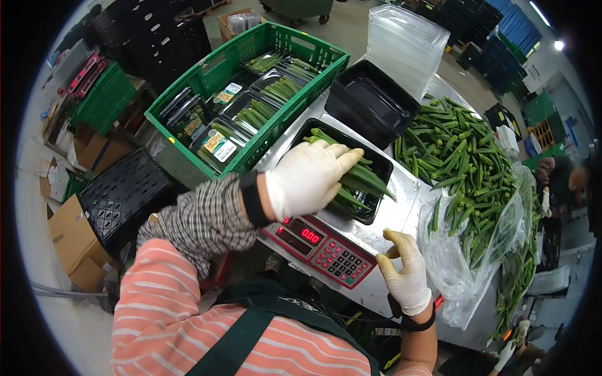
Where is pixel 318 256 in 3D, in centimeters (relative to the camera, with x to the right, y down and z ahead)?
(2.2, 14.8, 40.4)

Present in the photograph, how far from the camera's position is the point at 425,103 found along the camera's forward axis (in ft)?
2.083

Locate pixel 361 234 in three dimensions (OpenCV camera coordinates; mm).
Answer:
(106, 90, 368)

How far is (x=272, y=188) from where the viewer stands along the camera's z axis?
0.664 ft

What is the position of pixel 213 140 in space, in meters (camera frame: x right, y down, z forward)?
(-0.273, -0.141, 0.493)

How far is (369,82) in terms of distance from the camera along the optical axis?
0.447 metres

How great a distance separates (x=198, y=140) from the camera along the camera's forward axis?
0.506 meters

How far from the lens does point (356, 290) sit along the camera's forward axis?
0.438m

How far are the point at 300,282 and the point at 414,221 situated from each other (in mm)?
897

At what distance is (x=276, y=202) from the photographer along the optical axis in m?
0.199

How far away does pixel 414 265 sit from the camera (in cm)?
22.6

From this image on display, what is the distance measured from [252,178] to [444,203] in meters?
0.615

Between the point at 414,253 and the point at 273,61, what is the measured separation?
0.764m

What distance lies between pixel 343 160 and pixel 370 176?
0.047 metres

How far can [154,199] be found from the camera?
0.828 m

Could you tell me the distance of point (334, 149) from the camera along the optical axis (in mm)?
239

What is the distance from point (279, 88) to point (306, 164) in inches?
19.28

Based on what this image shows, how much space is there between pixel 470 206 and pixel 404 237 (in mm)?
492
